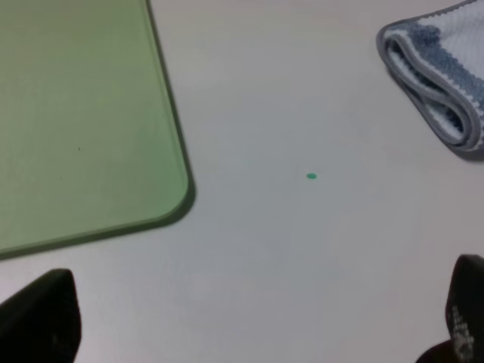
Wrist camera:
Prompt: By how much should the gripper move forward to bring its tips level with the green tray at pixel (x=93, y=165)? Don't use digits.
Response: Twenty-six centimetres.

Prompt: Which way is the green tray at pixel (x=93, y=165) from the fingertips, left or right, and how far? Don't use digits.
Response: Thirteen centimetres left.

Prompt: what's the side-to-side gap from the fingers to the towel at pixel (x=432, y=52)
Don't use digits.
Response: Seventeen centimetres right.

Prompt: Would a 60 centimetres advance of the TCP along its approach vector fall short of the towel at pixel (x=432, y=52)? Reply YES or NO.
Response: NO.

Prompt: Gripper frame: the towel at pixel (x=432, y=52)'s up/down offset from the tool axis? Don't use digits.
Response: Two centimetres up.

